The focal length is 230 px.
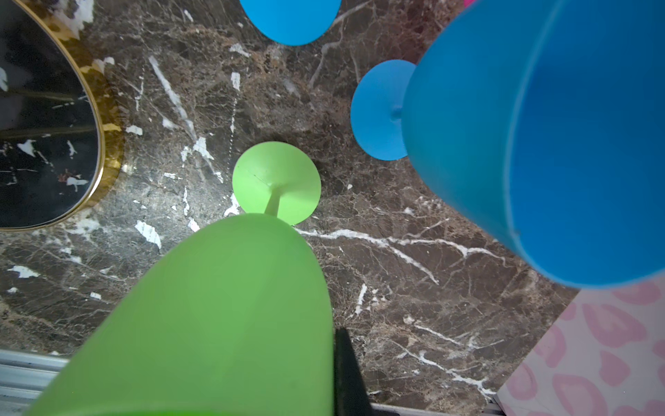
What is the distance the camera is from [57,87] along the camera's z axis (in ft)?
0.485

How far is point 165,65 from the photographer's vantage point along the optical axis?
0.548ft

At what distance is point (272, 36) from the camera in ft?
0.554

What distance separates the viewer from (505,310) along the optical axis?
305mm

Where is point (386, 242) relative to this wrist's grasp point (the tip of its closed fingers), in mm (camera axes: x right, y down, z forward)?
(59, -18, 149)

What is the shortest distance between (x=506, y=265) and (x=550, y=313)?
126 mm

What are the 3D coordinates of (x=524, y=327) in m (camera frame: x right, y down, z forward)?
(0.270, 0.153, 0.322)

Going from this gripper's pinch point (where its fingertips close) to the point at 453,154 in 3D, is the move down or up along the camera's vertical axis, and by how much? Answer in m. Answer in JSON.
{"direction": "up", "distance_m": 0.064}

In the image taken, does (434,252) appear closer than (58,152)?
No

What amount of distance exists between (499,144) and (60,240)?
0.306 m

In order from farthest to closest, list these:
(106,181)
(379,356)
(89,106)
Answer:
1. (379,356)
2. (106,181)
3. (89,106)

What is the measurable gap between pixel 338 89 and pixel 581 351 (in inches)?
19.88

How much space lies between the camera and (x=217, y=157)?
0.192 metres

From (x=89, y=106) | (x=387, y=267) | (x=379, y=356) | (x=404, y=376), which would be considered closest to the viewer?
(x=89, y=106)

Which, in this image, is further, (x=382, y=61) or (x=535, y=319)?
(x=535, y=319)

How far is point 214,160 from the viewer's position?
19.3 cm

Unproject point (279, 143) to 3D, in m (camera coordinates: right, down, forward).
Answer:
(-0.040, -0.049, 0.185)

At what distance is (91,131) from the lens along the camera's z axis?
15.8 cm

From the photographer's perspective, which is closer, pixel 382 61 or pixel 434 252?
pixel 382 61

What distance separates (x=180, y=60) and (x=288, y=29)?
0.081 metres

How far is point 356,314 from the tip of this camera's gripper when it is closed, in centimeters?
19.0

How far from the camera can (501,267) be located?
0.914ft

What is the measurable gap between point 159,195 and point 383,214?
0.201m

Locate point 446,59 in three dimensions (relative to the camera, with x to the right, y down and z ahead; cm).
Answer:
(3.1, -3.7, 6.2)

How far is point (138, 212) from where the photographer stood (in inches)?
7.81

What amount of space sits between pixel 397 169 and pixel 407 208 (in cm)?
4.0

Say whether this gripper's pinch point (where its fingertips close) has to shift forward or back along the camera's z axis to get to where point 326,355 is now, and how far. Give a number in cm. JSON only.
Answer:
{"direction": "back", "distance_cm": 2.8}
